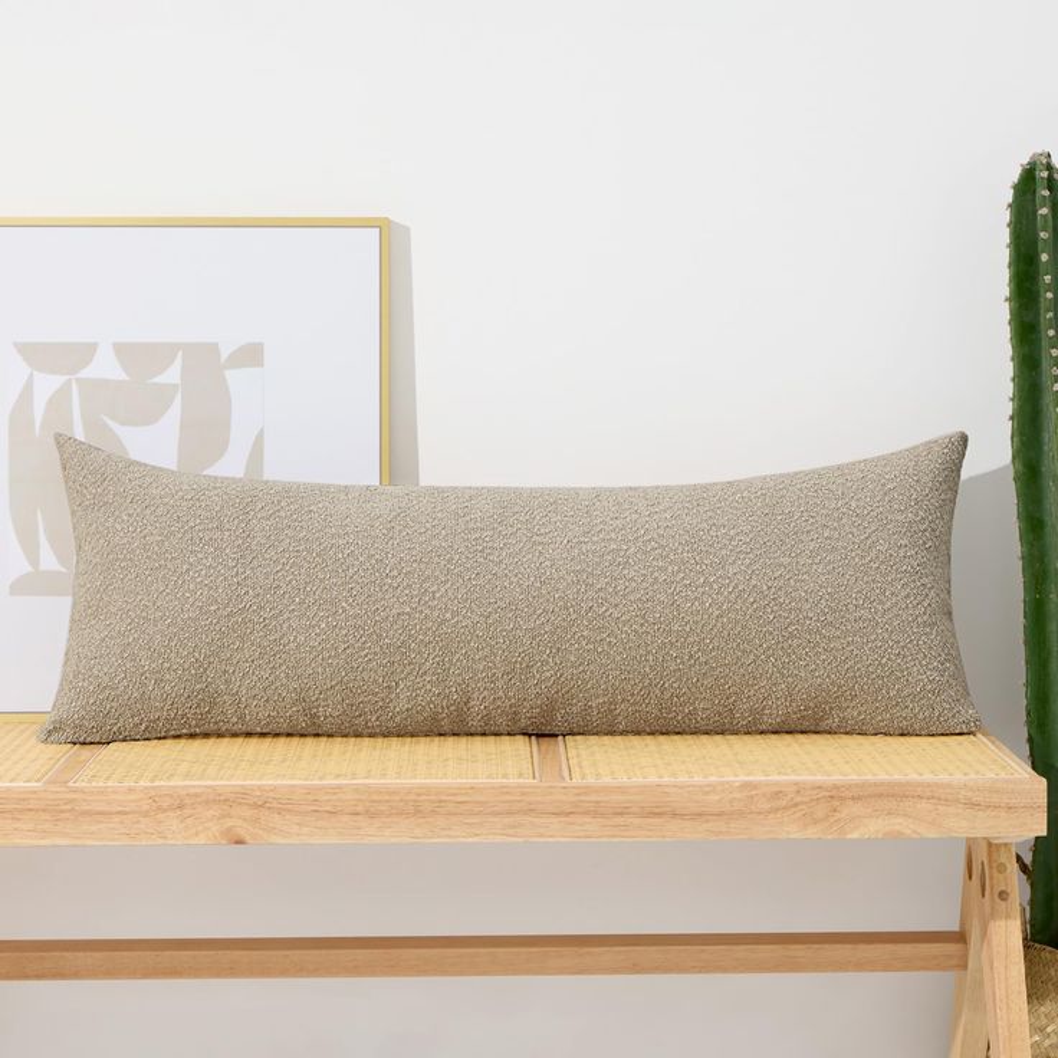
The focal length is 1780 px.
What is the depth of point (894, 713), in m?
1.910
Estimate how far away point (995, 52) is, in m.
2.223
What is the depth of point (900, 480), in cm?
194.6
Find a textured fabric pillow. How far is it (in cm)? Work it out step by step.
Position in the image: (511, 607)
Edge pixels: (72, 614), (949, 600)
Size in pixels = √((949 − 72)² + (614 − 600)²) = 877 px
Physical size ≈ 94.0 cm
Depth = focal length × physical size ÷ size in pixels = 1780 × 94.0 ÷ 877 = 190.8 cm
